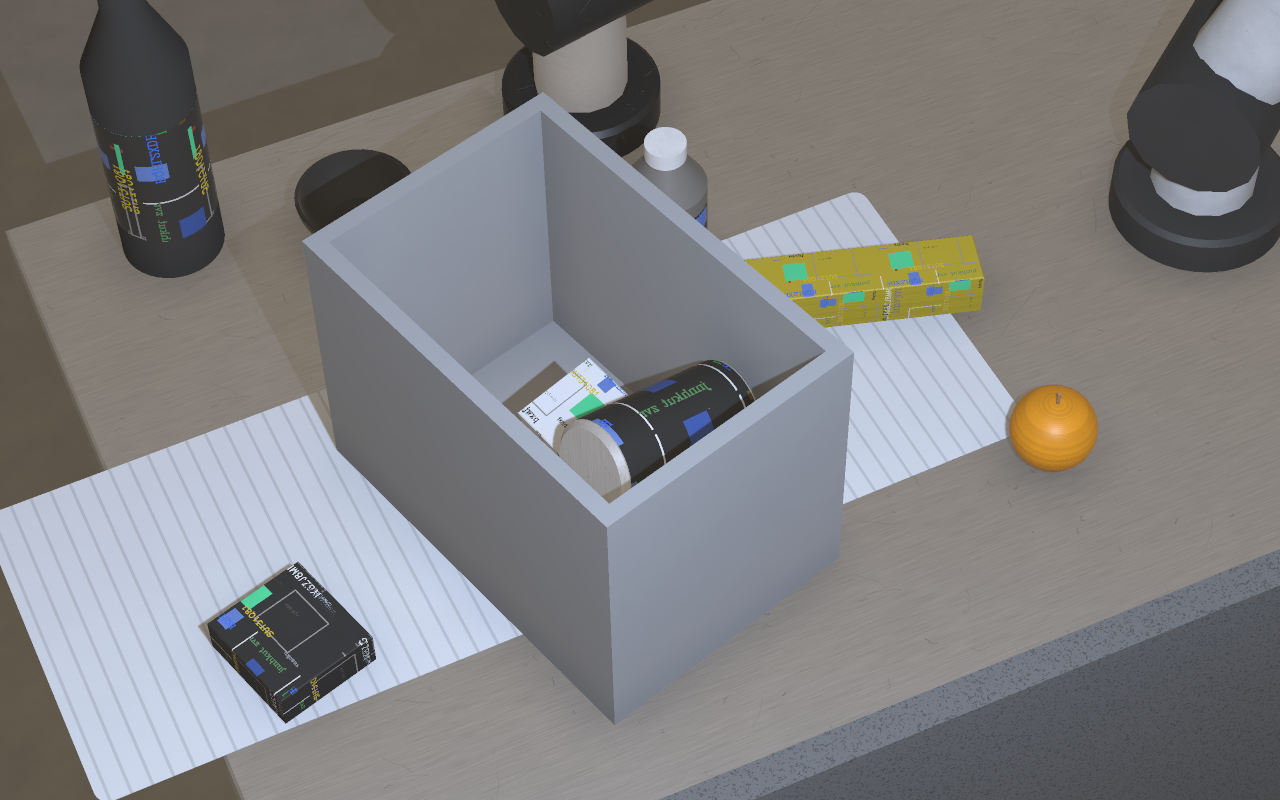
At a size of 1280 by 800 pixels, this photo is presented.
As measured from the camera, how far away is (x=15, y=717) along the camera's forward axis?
2665 millimetres

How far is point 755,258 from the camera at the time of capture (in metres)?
2.033

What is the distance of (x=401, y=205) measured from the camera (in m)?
1.784

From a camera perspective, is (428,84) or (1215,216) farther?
(428,84)

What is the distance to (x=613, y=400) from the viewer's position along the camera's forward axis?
5.844 feet

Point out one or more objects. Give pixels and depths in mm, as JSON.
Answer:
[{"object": "can", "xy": [652, 426], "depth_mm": 1723}]

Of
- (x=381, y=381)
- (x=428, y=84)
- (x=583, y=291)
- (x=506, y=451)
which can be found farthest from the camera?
(x=428, y=84)

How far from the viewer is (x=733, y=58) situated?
2.164 metres

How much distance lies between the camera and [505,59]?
3214mm

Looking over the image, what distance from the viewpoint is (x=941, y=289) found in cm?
197.4

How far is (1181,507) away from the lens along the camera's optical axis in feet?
6.195

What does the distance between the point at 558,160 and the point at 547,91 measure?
0.243m

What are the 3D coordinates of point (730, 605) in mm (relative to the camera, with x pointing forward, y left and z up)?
(1794, -59, -134)

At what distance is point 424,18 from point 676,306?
151.3 cm

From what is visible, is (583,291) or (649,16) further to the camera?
(649,16)

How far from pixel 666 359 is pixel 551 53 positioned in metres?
0.292

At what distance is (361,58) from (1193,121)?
4.911 ft

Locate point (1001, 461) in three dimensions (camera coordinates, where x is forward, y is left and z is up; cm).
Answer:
(191.5, -25.2, -4.3)
